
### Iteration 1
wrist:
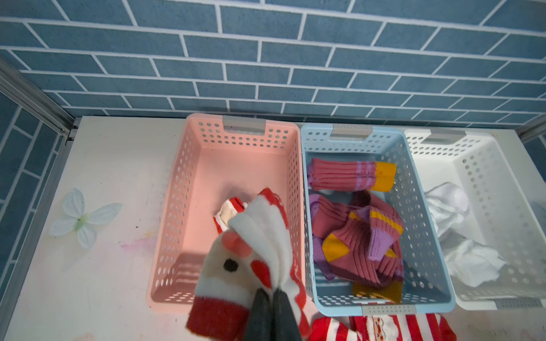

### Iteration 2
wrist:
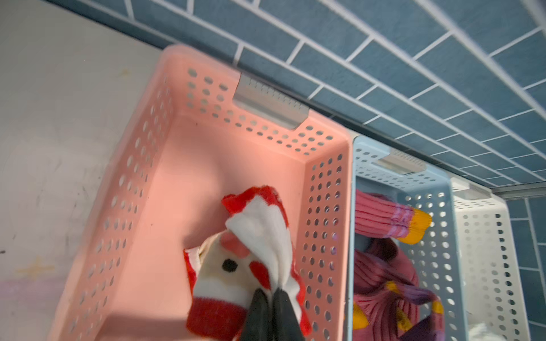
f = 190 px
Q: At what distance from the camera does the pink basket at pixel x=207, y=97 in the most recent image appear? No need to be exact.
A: 204mm, roughly.
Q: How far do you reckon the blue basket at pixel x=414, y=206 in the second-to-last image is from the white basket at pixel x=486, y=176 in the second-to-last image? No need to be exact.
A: About 197mm.

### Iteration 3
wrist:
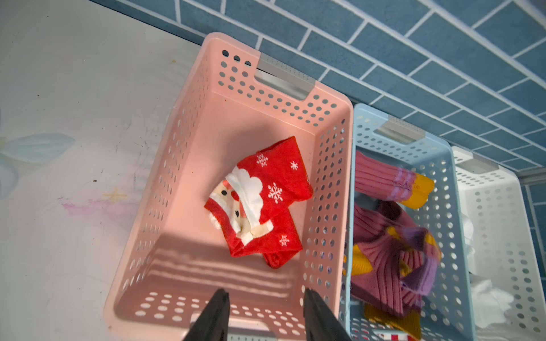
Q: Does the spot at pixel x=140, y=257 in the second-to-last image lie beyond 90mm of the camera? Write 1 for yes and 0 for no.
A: 1
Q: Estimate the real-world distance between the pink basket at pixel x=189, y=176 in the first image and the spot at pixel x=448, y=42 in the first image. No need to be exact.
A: My estimate is 502mm.
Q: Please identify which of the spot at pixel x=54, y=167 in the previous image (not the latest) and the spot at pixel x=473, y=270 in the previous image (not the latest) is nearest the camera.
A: The spot at pixel x=54, y=167 in the previous image (not the latest) is closer.
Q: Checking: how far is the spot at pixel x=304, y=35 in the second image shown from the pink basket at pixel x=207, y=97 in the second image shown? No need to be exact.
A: Close to 126mm.
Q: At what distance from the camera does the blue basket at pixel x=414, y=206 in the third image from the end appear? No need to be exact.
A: Approximately 341mm.
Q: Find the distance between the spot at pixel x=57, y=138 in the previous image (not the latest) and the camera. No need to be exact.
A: Around 187mm.
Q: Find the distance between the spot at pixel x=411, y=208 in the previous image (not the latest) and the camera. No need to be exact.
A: Roughly 293mm.
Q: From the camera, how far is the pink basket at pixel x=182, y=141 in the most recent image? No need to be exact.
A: The camera is 229mm from the pink basket at pixel x=182, y=141 in the most recent image.
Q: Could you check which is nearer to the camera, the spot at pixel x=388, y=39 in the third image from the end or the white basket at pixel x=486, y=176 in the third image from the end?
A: That's the spot at pixel x=388, y=39 in the third image from the end.
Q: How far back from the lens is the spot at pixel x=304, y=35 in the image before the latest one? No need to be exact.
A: About 214mm from the camera.
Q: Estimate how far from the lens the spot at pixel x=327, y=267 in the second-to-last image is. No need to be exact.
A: About 208mm.
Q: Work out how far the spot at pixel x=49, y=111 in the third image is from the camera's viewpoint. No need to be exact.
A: 228mm.
